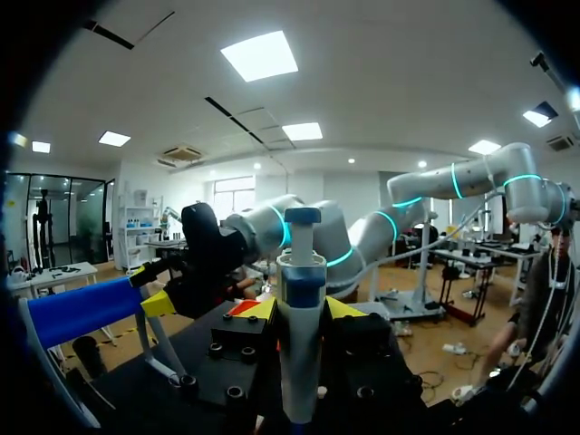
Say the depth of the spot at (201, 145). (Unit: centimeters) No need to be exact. 319
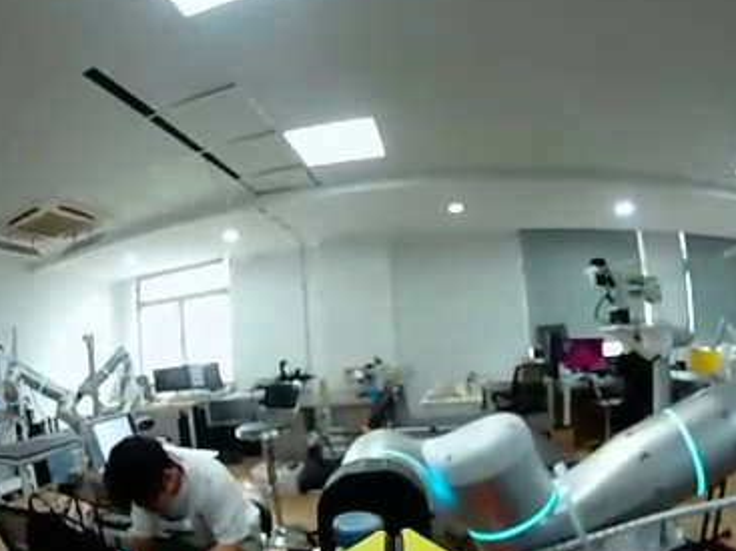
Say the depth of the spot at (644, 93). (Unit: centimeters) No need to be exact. 203
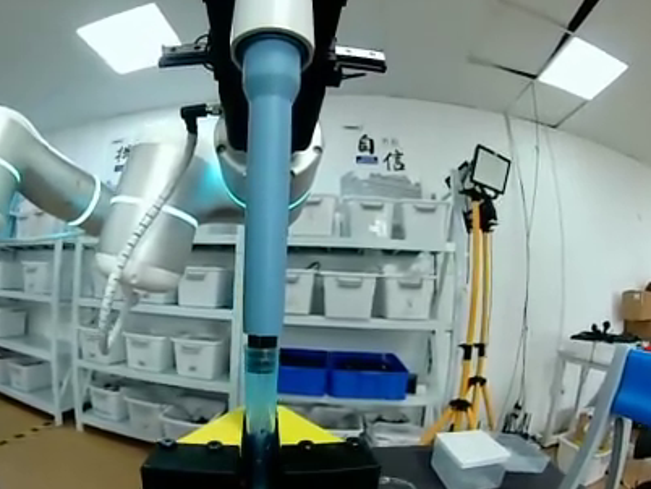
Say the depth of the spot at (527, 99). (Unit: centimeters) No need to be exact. 228
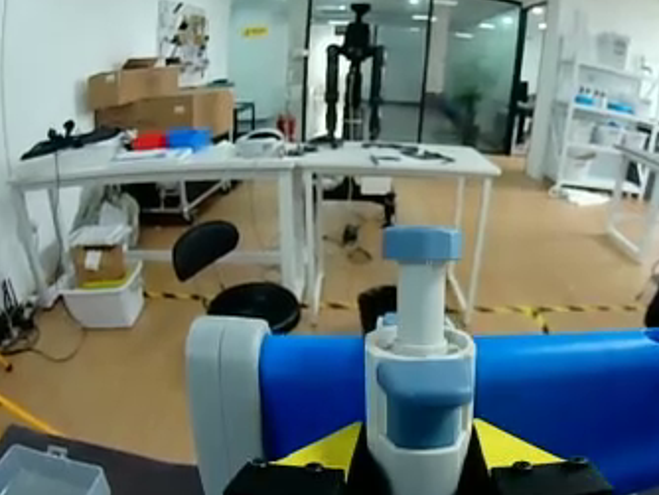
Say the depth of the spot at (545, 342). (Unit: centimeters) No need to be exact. 12
